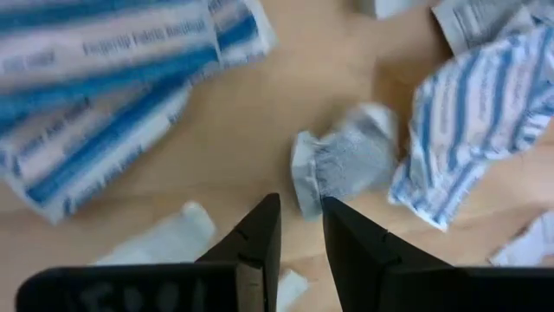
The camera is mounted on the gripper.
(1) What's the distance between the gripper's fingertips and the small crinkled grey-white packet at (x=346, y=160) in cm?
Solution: 2.4
